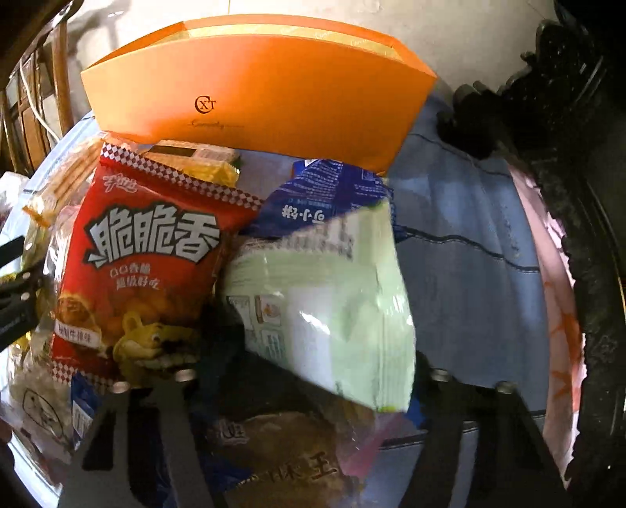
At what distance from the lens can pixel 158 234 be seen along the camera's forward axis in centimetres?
8.8

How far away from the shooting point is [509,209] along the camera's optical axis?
0.249m

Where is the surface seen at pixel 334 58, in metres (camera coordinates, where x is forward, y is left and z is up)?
(0.119, -0.014, 0.142)

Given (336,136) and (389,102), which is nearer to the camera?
(389,102)

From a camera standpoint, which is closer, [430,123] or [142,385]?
[142,385]

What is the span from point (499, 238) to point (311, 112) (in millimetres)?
241

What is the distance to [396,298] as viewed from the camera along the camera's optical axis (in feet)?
0.255

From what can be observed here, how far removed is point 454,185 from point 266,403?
0.284 meters

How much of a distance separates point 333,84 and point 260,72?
0.055 m

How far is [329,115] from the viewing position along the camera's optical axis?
0.166 metres

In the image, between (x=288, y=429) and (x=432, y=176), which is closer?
(x=288, y=429)

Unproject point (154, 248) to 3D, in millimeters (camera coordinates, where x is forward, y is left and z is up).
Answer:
(87, 68, 7)

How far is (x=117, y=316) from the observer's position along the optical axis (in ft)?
0.244

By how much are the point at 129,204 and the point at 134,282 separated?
3.5cm

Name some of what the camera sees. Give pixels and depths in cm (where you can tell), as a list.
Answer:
- pale green packet [333, 313]
- red packet [141, 266]: 8.3 cm

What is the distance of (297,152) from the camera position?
0.675 ft

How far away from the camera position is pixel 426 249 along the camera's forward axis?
0.191 metres

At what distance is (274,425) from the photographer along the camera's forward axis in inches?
3.94
